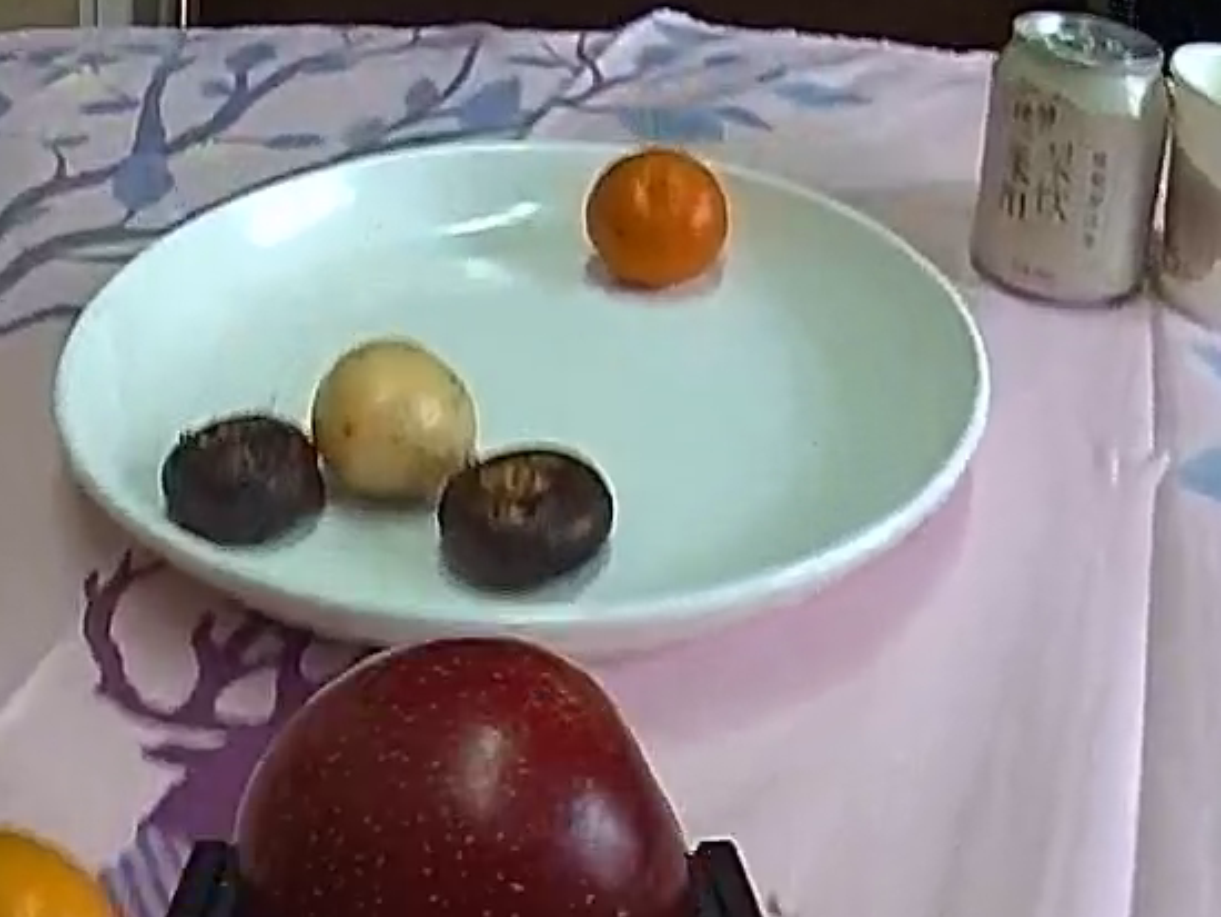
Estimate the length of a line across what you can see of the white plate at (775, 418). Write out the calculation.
Physical span ≈ 24.7 cm
Edge pixels: (59, 376), (984, 414)
Apparent span = √((984 − 59)² + (414 − 376)²) = 926 px
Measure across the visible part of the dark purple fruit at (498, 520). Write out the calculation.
Physical span ≈ 4.1 cm
Edge pixels: (438, 520), (611, 520)
Apparent span = 611 − 438 = 173 px
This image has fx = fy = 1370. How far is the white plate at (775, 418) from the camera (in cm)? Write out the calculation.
Depth = focal length × physical span / apparent span = 1370 × 24.7 / 926 = 36.5 cm
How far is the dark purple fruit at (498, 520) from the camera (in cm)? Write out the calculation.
Depth = focal length × physical span / apparent span = 1370 × 4.1 / 173 = 32.5 cm
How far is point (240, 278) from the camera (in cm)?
43.6
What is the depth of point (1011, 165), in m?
0.428
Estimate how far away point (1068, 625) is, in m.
0.314
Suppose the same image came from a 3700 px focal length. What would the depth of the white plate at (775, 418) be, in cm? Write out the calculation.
Depth = focal length × physical span / apparent span = 3700 × 24.7 / 926 = 98.7 cm
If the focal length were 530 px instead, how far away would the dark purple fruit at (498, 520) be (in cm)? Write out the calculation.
Depth = focal length × physical span / apparent span = 530 × 4.1 / 173 = 12.6 cm
